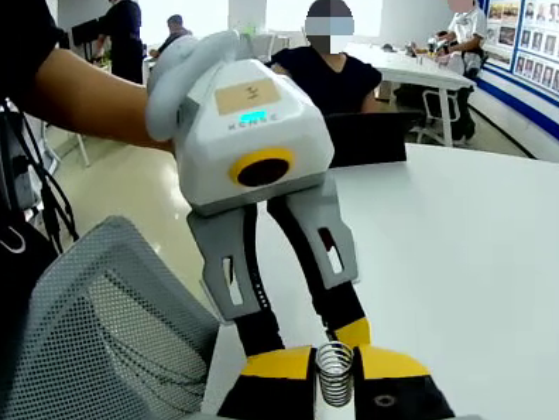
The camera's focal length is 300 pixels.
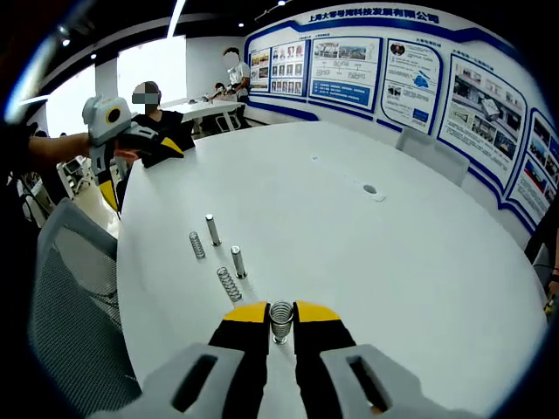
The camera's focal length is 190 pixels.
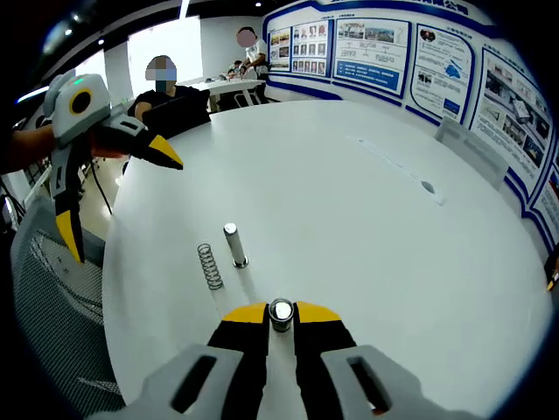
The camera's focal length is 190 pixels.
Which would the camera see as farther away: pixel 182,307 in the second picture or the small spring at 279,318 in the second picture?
Pixel 182,307 in the second picture, I'd say.
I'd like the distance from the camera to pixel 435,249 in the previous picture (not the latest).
29.3 cm.
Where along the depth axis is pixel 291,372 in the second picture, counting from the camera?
Looks like 15.0 cm.
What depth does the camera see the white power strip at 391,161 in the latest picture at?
The white power strip at 391,161 in the latest picture sits about 36.6 cm away.
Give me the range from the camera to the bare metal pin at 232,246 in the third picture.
Around 15.9 cm.
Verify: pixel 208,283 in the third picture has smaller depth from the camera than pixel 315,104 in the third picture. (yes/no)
yes
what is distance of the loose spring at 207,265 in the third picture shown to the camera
Roughly 18.2 cm.
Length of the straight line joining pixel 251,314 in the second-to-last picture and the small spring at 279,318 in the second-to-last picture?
Just about 2.6 cm.
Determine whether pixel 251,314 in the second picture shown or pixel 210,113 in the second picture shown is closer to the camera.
Pixel 251,314 in the second picture shown is in front.
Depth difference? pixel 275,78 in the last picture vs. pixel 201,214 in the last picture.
Around 331.9 cm deeper.
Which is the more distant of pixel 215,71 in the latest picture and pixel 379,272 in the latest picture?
Looks like pixel 215,71 in the latest picture.
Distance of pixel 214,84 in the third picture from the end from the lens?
Approximately 11.7 cm.
